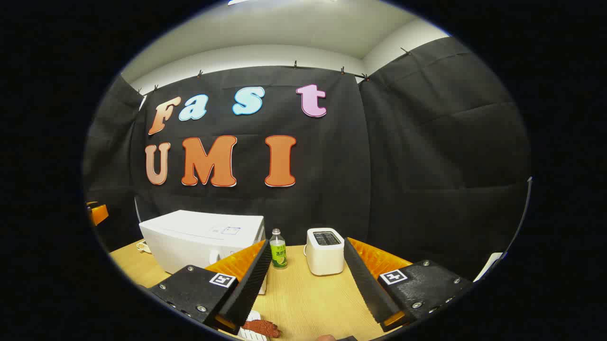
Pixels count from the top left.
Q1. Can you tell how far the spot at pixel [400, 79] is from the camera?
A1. Approximately 67.3cm.

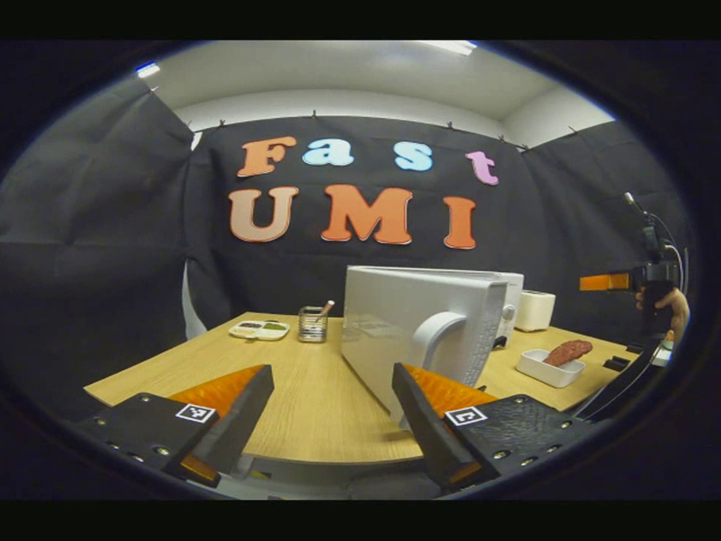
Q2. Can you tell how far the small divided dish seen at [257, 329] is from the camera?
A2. Approximately 64.6cm.

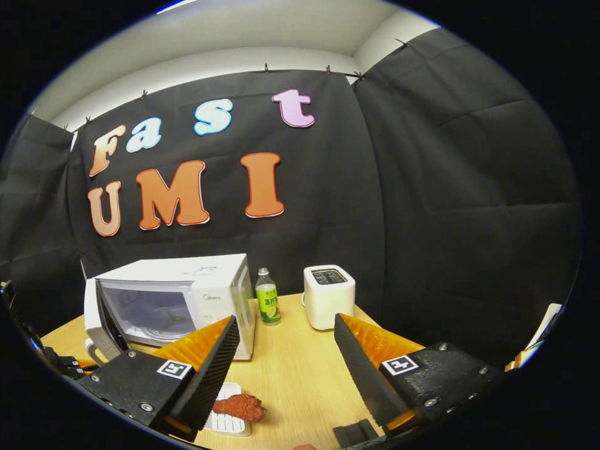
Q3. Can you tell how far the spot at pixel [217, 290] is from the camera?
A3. Approximately 34.5cm.

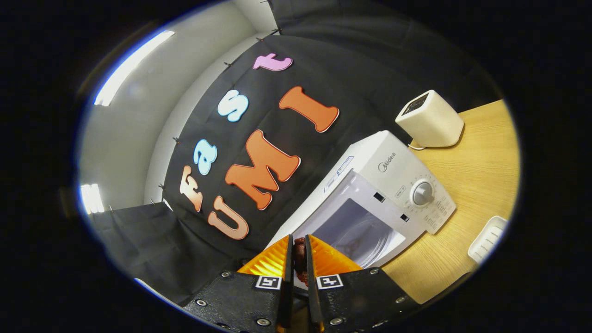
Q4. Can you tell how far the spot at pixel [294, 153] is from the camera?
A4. Approximately 72.6cm.

